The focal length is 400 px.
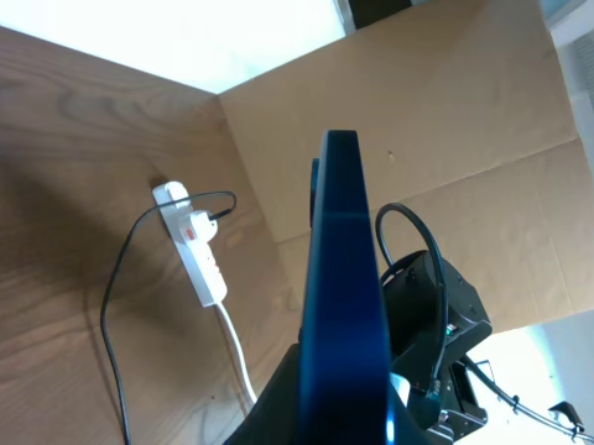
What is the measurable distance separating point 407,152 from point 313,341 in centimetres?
92.7

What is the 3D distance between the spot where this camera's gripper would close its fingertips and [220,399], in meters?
0.587

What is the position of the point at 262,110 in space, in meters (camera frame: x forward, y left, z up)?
(1.013, 0.082, 0.279)

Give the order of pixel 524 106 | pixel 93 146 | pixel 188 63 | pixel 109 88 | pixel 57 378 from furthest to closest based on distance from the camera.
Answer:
pixel 524 106
pixel 188 63
pixel 109 88
pixel 93 146
pixel 57 378

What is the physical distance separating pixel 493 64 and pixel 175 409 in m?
0.885

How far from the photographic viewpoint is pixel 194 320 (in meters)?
0.631

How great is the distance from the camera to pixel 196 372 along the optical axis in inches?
23.19

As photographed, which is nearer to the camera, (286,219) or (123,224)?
(123,224)

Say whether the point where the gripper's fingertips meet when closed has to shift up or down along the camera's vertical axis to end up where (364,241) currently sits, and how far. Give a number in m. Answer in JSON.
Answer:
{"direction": "up", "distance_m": 0.030}

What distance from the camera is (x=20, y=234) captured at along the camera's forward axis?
1.358 ft

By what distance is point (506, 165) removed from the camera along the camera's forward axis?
2.883ft

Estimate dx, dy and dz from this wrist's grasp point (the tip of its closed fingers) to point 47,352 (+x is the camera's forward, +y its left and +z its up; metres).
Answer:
(0.302, 0.240, -0.089)

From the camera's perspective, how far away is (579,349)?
3.181 m

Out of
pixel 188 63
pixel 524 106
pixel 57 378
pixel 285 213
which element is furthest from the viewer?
pixel 285 213

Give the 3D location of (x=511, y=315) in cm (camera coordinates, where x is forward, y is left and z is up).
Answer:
(94.3, -52.9, -23.0)

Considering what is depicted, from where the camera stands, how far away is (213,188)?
85.0cm

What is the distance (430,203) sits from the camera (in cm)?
94.3

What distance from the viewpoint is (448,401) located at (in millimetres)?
286

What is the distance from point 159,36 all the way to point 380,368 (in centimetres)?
68.8

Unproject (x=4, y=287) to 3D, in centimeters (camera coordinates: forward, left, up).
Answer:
(38.0, 25.9, -5.8)

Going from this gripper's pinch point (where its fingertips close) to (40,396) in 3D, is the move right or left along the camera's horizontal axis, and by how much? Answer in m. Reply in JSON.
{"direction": "left", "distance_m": 0.235}

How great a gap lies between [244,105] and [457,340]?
891mm

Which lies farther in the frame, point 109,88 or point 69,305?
point 109,88

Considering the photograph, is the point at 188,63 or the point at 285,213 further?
the point at 285,213

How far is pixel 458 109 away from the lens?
2.889 ft

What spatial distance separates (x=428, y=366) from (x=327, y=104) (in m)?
0.797

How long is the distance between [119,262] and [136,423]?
18.8 centimetres
